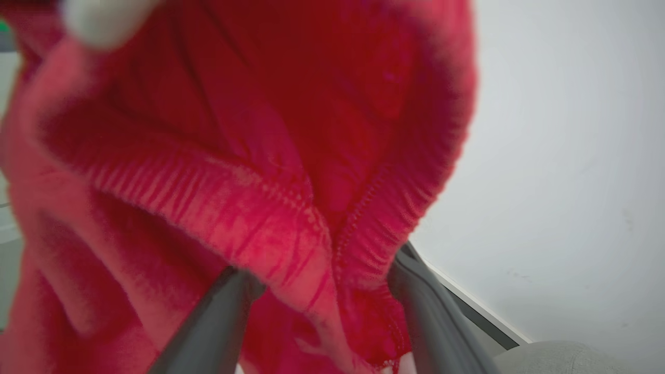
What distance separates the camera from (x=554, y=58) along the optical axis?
1.350 feet

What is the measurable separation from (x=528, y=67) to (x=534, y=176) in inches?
8.06

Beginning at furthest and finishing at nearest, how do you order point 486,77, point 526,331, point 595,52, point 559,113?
point 526,331
point 486,77
point 559,113
point 595,52

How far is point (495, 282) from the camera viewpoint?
0.610 metres

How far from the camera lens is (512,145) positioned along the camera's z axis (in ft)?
1.642

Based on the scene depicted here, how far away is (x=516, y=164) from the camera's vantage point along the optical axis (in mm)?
504

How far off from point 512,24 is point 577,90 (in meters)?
0.165

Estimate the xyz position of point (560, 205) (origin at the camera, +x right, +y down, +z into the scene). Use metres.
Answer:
(0.440, -0.004, 0.468)

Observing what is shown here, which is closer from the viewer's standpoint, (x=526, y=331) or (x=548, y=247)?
(x=548, y=247)

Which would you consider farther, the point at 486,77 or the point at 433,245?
the point at 433,245

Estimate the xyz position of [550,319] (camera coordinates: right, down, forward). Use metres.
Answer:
(0.487, 0.247, 0.537)

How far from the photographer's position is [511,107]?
19.01 inches

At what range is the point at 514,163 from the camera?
508 millimetres

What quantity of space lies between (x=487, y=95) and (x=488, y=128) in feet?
0.215

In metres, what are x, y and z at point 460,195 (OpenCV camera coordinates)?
(0.317, -0.031, 0.616)

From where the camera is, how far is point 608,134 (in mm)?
388

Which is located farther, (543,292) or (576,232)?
(543,292)

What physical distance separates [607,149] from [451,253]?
0.385m

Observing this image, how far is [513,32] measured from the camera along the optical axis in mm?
444

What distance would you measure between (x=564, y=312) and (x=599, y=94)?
0.431 metres

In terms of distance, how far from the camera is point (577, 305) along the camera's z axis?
1.605 ft

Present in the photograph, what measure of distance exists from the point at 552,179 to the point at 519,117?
0.442 ft

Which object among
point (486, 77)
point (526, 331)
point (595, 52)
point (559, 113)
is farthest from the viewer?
point (526, 331)
